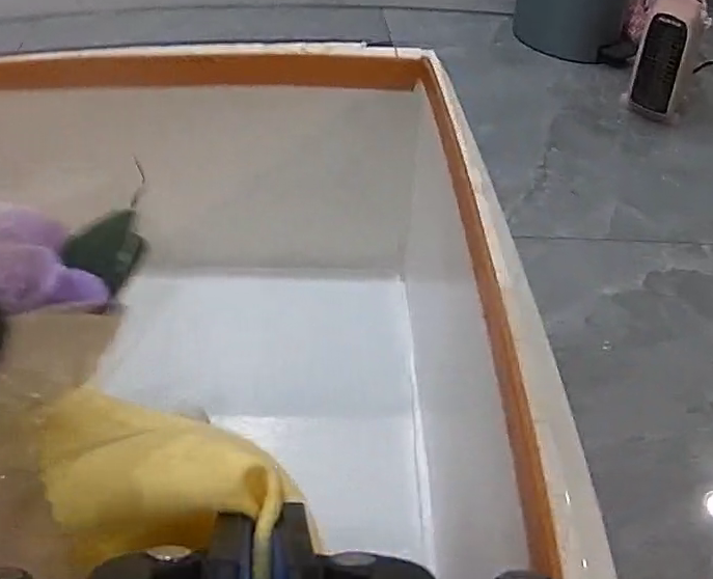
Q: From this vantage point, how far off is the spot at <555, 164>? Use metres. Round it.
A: 1.22 m.
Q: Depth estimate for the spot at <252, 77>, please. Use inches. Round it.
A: 12 in.
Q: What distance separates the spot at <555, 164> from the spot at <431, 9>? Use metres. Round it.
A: 0.63 m.
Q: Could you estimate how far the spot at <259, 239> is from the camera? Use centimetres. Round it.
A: 35 cm.
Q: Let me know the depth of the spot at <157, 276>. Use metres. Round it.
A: 0.36 m.
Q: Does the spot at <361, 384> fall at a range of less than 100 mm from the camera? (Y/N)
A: N.
